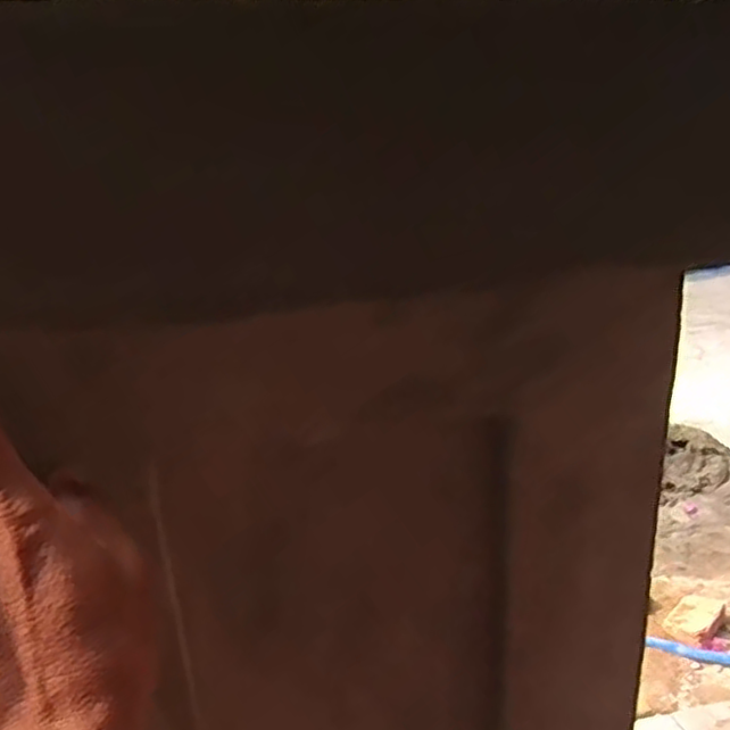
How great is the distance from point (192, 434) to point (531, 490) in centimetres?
17.6

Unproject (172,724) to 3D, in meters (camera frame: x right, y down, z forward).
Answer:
(-0.101, 0.189, 0.377)

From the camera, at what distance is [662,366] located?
0.387m

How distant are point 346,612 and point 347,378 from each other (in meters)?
0.131

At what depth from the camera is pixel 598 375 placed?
38.0cm

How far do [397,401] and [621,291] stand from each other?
11.9 centimetres

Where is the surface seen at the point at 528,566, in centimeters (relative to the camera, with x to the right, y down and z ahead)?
(9.0, 11.2, 40.2)

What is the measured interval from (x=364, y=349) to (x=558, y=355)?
9.6 centimetres

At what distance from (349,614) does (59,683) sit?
174 mm

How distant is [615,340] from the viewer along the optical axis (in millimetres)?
373

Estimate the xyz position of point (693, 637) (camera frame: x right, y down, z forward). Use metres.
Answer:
(0.582, 0.485, 1.265)

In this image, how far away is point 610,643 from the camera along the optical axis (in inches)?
16.59

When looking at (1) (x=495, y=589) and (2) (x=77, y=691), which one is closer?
(2) (x=77, y=691)

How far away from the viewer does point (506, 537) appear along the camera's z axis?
39.6 cm

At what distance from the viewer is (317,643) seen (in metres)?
0.396

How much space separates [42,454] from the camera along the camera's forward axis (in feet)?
1.062

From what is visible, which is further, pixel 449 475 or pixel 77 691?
pixel 449 475

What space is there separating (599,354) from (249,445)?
0.577ft

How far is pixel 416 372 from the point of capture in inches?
14.32

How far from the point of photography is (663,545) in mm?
1853
